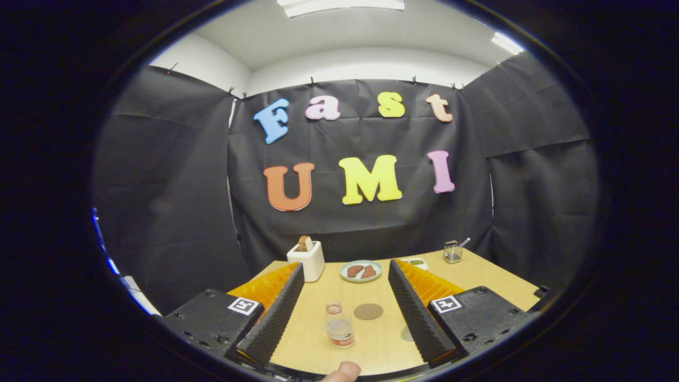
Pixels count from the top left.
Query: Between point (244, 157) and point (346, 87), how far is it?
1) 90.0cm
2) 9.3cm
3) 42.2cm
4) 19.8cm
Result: 1
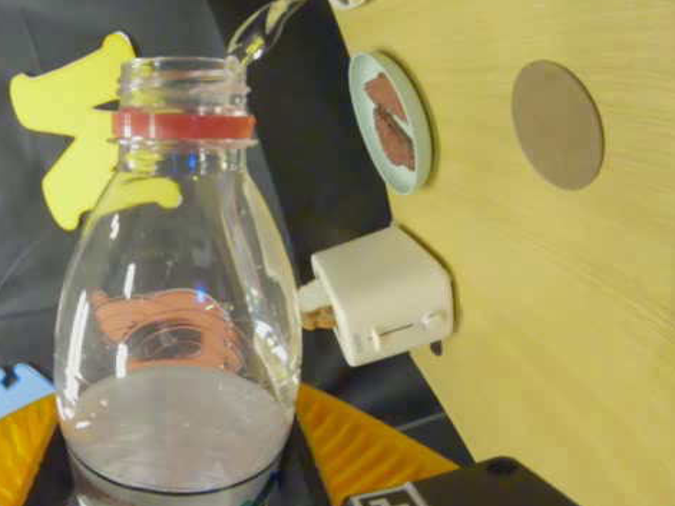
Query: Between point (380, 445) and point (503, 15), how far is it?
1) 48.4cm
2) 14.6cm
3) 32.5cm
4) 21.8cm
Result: 3
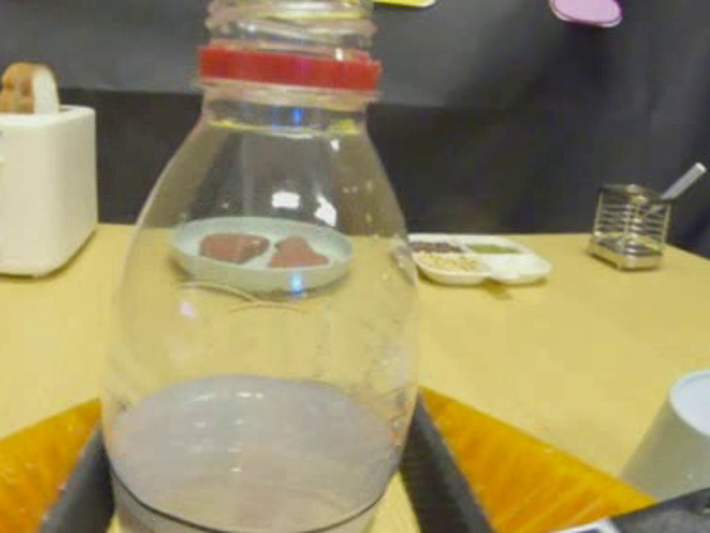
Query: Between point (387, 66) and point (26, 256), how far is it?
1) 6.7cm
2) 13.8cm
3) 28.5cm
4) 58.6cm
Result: 4
